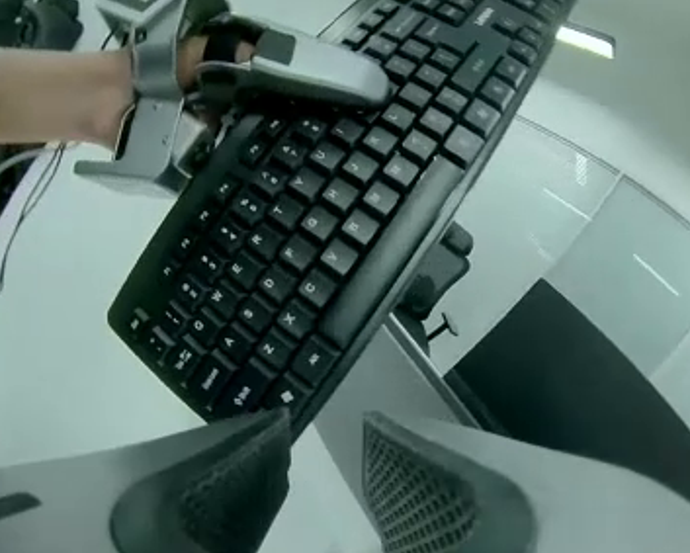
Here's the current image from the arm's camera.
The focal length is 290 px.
the point at (108, 69) camera distance: 0.11 m.
the point at (266, 370) depth value: 0.14 m.
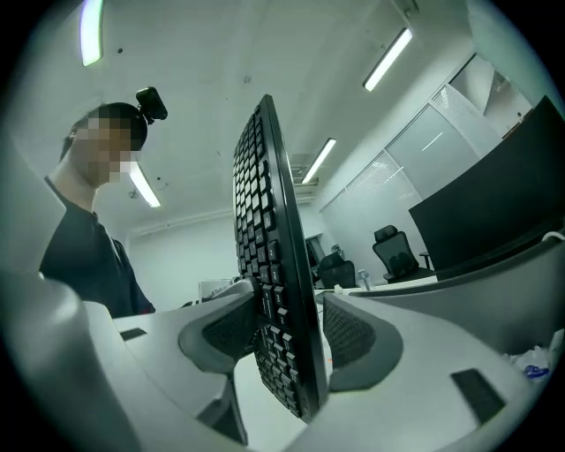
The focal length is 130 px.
the point at (300, 139) camera distance: 2.55 m.
the point at (348, 254) depth value: 3.44 m.
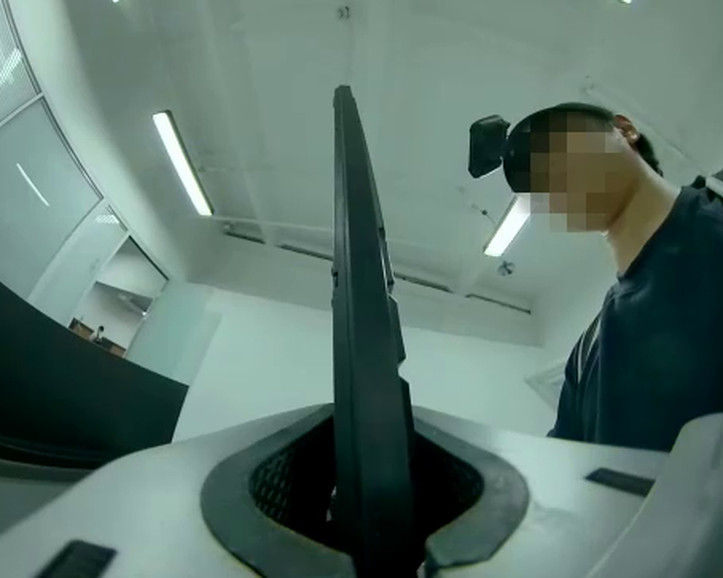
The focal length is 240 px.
the point at (306, 180) camera distance: 2.62 m.
the point at (289, 285) depth value: 3.25 m.
